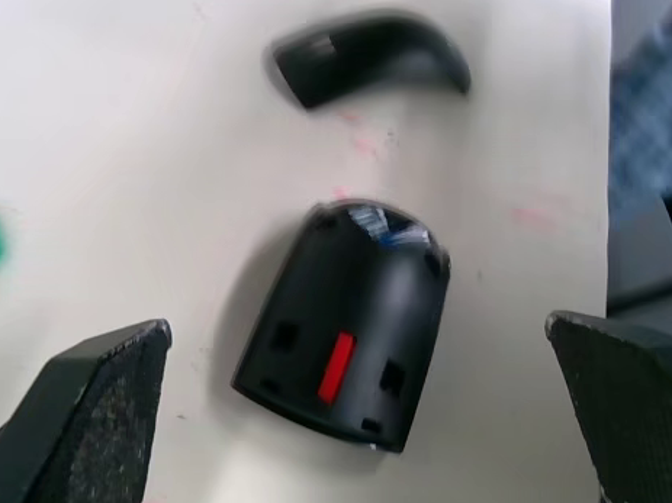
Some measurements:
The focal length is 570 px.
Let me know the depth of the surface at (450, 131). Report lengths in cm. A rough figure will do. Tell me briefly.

Roughly 31 cm.

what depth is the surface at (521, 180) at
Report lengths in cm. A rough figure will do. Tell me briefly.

30 cm.

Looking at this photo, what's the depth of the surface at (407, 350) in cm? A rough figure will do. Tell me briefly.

Maybe 19 cm.

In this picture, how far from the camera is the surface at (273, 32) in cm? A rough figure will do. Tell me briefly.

About 33 cm.

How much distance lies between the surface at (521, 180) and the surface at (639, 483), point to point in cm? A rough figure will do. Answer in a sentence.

It comes to 23 cm.

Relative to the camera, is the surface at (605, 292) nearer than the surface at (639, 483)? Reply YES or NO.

NO

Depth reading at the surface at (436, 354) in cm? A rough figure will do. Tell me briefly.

22 cm from the camera.

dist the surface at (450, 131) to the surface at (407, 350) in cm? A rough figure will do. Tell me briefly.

Close to 16 cm.

